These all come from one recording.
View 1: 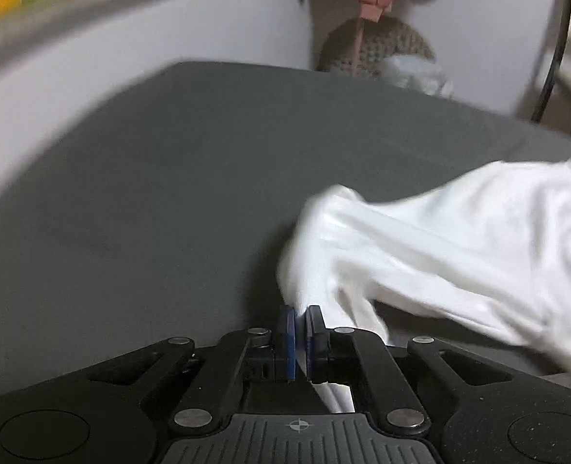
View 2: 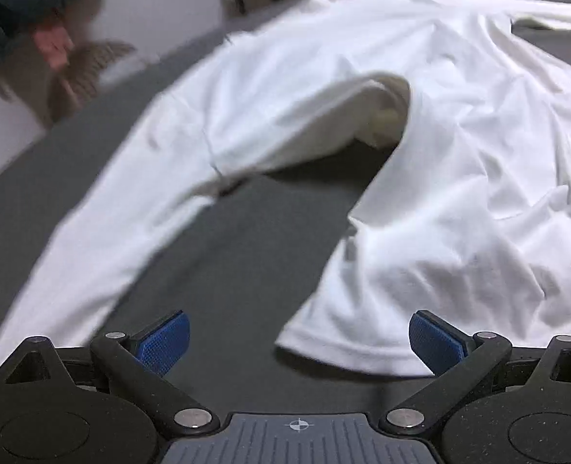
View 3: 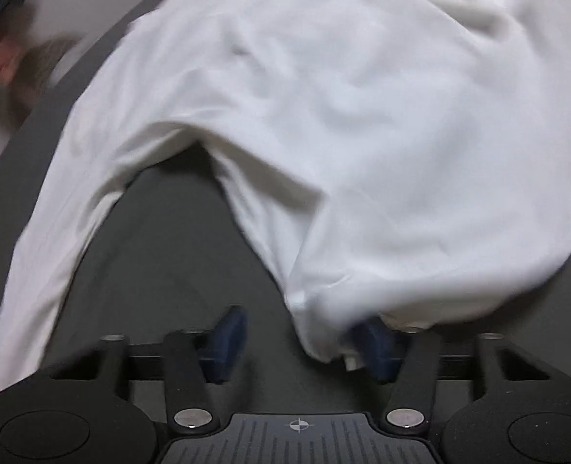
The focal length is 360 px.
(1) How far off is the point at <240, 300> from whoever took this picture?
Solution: 18 centimeters
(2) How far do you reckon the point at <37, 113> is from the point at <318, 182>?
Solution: 45 centimeters
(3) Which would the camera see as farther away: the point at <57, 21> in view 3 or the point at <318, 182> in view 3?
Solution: the point at <57, 21> in view 3
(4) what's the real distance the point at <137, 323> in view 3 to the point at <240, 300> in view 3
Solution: 7 centimeters
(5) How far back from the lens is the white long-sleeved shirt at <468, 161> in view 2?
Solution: 19 centimeters
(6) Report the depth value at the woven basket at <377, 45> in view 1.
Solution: 124 centimeters
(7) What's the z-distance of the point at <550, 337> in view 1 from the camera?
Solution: 17 centimeters
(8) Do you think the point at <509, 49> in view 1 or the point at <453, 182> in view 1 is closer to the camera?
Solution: the point at <453, 182> in view 1
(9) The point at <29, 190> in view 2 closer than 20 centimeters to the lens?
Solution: no
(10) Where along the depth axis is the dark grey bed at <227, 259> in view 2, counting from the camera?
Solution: 21 centimeters
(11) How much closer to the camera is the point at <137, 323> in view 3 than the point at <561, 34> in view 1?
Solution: 79 centimeters
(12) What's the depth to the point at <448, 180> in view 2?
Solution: 19 centimeters
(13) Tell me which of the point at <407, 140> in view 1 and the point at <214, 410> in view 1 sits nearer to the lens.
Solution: the point at <214, 410> in view 1
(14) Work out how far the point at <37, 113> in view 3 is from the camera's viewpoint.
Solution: 40 centimeters
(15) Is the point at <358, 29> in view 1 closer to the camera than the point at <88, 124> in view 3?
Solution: no
